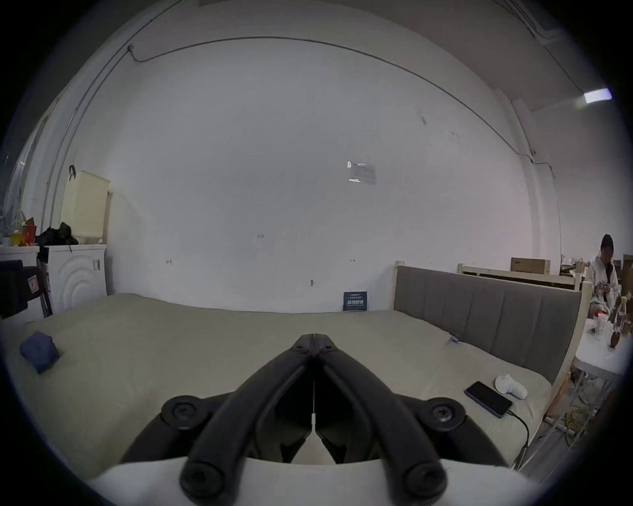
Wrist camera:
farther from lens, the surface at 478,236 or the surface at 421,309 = surface at 478,236
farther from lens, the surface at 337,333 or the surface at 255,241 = surface at 255,241
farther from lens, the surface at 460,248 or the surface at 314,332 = surface at 460,248
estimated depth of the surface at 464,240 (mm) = 1501
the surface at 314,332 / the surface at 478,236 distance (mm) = 2022
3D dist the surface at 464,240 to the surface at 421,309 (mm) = 1162
